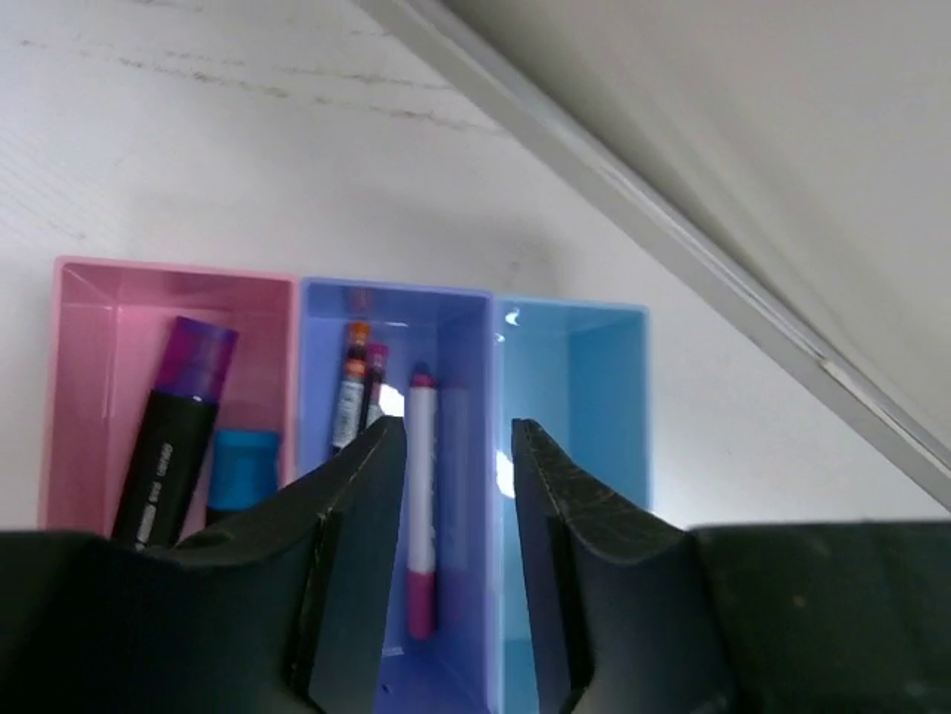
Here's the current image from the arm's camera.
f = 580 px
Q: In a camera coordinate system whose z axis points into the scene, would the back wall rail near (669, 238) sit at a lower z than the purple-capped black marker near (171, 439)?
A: No
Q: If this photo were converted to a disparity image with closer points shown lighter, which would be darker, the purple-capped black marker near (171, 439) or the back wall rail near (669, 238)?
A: The back wall rail
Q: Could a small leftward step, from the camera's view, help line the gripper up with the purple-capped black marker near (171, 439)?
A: Yes
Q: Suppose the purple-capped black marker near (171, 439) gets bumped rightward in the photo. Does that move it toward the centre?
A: Yes
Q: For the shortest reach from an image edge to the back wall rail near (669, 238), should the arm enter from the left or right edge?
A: Right
